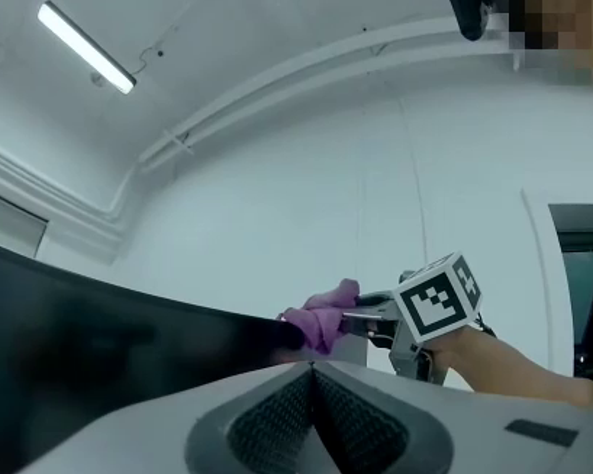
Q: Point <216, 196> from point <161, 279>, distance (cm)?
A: ~97 centimetres.
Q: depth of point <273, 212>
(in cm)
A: ~151 centimetres.
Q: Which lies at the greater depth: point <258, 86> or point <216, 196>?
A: Point <216, 196>.
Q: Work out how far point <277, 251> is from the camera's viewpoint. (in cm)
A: ~135 centimetres.
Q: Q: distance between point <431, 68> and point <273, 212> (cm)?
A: ~173 centimetres.
